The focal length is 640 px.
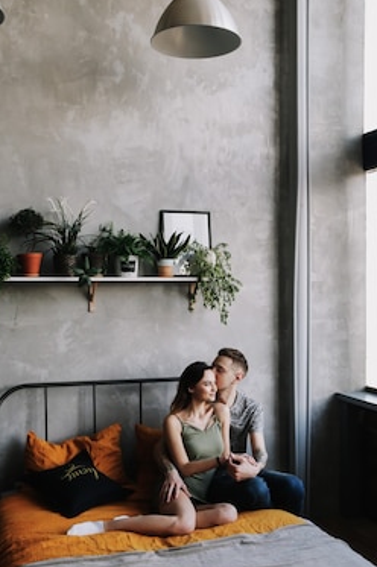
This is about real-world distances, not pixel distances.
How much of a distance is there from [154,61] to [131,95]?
0.94 ft

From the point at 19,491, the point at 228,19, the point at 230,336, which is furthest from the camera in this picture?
the point at 230,336

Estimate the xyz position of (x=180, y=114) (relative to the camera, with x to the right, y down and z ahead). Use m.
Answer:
(-0.05, -1.14, 4.36)

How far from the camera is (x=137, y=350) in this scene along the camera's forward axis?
4251 millimetres

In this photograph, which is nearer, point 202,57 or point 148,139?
point 202,57

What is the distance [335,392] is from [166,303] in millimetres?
1433

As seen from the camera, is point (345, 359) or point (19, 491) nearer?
point (19, 491)

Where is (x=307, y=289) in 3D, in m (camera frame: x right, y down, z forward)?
(0.84, 0.04, 4.50)

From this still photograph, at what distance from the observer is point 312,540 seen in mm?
2967

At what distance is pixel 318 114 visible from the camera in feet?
15.2

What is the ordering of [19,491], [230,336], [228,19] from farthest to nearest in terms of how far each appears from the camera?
[230,336], [19,491], [228,19]

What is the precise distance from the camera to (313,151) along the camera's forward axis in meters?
4.60

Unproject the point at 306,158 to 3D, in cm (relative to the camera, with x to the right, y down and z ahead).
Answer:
(83, -88, 450)

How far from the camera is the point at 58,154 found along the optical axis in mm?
4104

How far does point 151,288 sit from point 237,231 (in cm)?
74

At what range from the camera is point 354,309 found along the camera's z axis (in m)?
4.71

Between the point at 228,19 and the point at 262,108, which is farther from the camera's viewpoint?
the point at 262,108

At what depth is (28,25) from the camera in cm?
407

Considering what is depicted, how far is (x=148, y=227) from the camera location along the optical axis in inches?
169

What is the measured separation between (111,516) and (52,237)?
5.66 ft

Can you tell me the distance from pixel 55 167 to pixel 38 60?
0.68 meters

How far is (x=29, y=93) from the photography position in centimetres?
406

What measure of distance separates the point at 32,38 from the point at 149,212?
1.30 m
